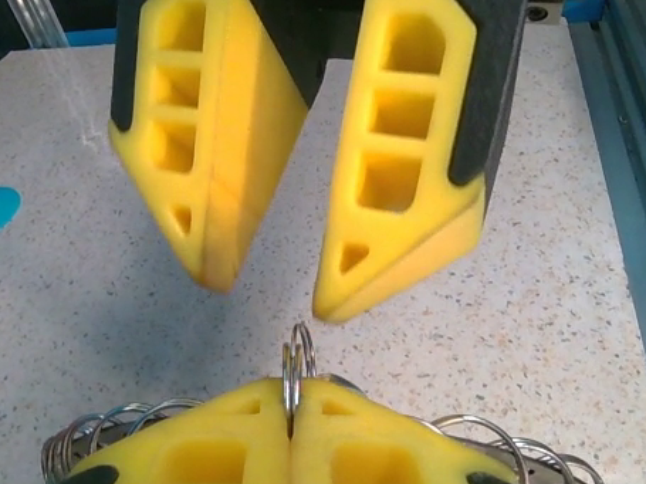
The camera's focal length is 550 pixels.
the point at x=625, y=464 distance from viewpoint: 25.6cm.
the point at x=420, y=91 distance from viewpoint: 9.0cm.
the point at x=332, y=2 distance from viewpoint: 13.6cm.
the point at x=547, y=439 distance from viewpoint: 26.8cm.
